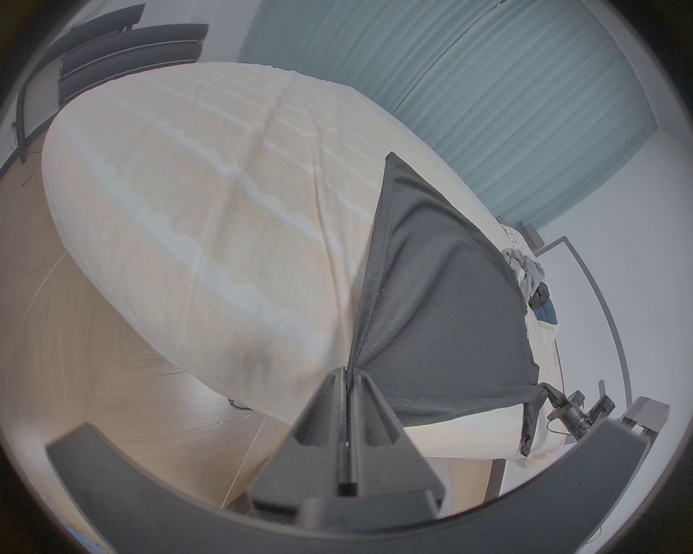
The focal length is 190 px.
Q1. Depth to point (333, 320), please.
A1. 12.5 centimetres

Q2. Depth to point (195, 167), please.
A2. 11.3 centimetres

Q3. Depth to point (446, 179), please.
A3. 60.9 centimetres

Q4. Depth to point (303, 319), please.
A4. 11.5 centimetres

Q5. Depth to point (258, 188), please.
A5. 13.9 centimetres

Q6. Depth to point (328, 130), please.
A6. 26.5 centimetres

